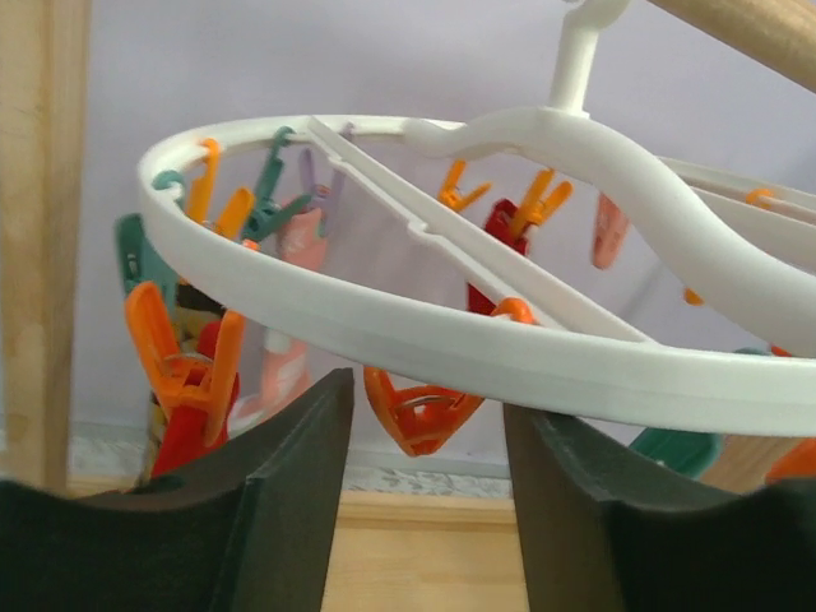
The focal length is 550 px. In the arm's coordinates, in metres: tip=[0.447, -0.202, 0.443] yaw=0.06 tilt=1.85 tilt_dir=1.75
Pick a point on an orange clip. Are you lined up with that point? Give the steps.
Orange clip: pixel (421, 434)
Spot straight below the gripper: (422, 395)
Error right in the image ≈ 0.003 m
Error up in the image ≈ -0.007 m
Image right, in the arm's axes = (cos(yaw), sin(yaw)) = (cos(0.06), sin(0.06)) = (0.998, 0.060)
Image up, in the arm's axes = (-sin(yaw), cos(yaw)) = (-0.060, 0.998)
Move = error right × image right + error up × image up = 0.003 × (0.998, 0.060) + (-0.007) × (-0.060, 0.998) = (0.003, -0.007) m
New position = tip + move = (0.447, -0.202) + (0.003, -0.007) = (0.450, -0.209) m
Length of the move = √(0.003² + (-0.007)²) = 0.008 m
Lined up (within 0.02 m)? 0.008 < 0.02, so yes
